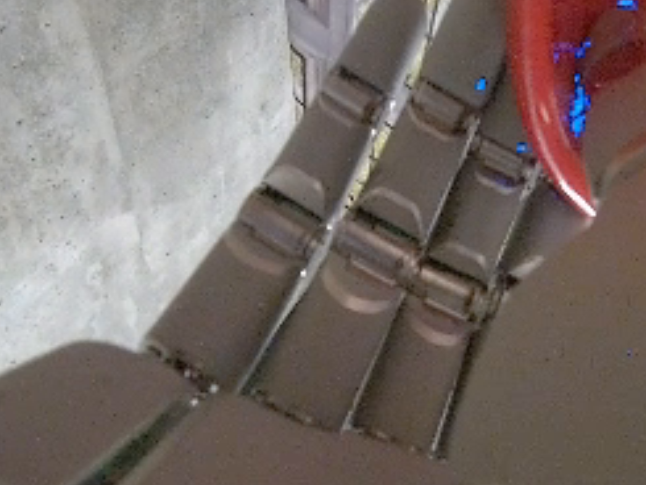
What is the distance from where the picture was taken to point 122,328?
1.02 m

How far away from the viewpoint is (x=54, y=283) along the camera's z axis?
0.85m

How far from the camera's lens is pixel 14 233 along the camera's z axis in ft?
2.50

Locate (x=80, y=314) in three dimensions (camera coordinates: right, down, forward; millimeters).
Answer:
(-344, 103, 922)

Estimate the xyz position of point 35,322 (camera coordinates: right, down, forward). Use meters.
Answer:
(-0.373, 0.104, 0.852)

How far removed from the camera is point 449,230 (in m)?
0.11

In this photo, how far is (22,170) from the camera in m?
0.73

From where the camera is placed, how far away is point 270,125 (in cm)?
116.2

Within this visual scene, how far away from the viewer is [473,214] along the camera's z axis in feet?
0.36

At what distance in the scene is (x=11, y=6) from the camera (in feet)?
2.12

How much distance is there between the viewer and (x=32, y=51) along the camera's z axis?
682 mm
